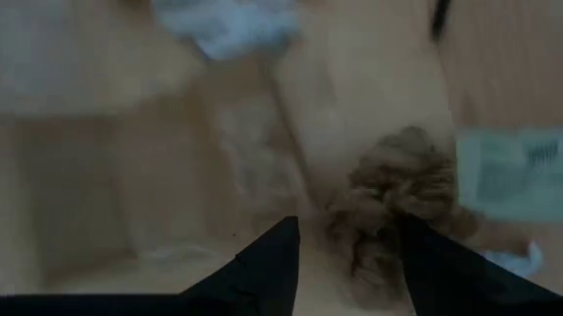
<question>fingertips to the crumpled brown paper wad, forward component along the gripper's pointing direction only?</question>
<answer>~1.1 cm</answer>
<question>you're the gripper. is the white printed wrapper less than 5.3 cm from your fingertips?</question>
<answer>no</answer>
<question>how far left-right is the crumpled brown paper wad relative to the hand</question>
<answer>1.8 cm to the right</answer>
